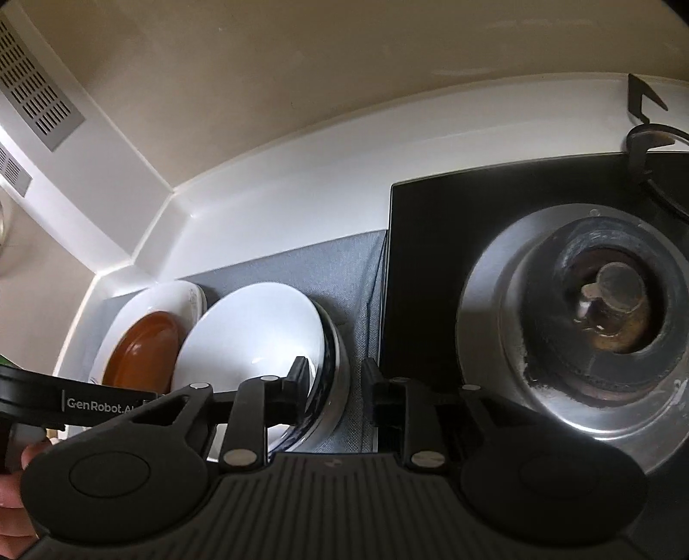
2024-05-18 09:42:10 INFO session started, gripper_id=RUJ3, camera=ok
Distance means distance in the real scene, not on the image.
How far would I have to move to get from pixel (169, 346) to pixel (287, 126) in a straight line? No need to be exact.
~30 cm
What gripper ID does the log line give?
The gripper ID in the log line is RUJ3.
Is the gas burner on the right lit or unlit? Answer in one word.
Unlit
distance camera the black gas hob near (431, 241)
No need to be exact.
~26 cm
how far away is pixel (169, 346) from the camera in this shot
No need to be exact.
~31 cm
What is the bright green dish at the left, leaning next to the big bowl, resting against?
That dish is reddish-brown, not green; it rests against a white dish.
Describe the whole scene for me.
This is a kitchen counter seen from above, with a black gripper along the bottom edge. Some white dishes and a reddish-brown one are gathered on a grey surface at the left. A black gas hob with a round metal burner is on the right, and a plain beige wall is behind.
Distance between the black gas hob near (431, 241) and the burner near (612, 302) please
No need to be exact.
~16 cm
